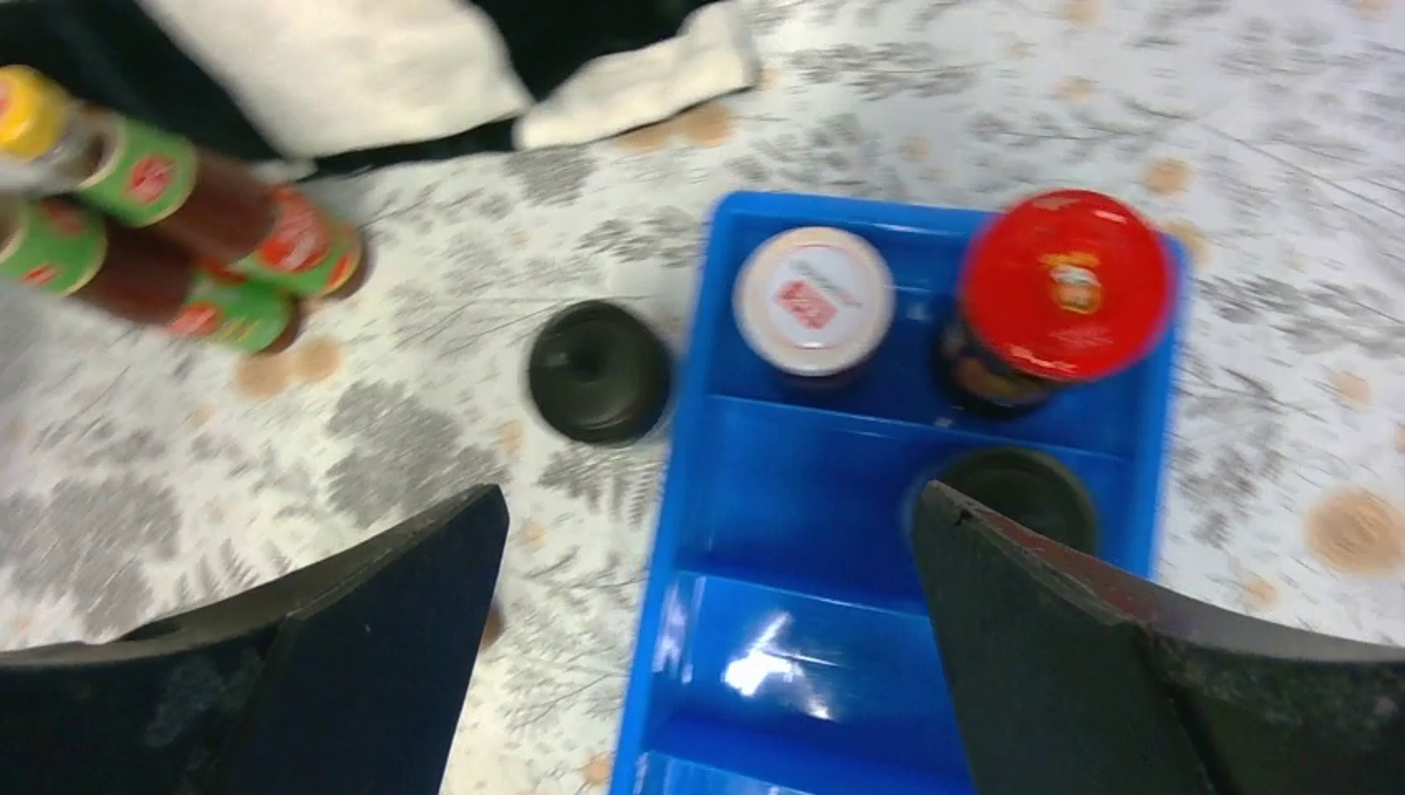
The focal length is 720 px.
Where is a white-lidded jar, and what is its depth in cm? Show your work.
Pixel: (812, 293)
Edges: (760, 356), (872, 245)
Apparent span = √((872 - 760)² + (356 - 245)²) = 158 px
Actual span ≈ 6.4 cm
Distance = focal length × actual span / apparent span = 720 × 6.4 / 158 = 29.2 cm
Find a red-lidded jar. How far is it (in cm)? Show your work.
Pixel: (1066, 293)
Edges: (1009, 210), (1084, 383)
Apparent span = √((1084 - 1009)² + (383 - 210)²) = 189 px
Actual span ≈ 6.4 cm
Distance = focal length × actual span / apparent span = 720 × 6.4 / 189 = 24.4 cm
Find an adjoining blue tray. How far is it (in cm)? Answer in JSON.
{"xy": [787, 703], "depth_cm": 36.9}
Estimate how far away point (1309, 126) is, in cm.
36.1
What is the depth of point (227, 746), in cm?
6.5
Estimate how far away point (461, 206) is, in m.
0.443
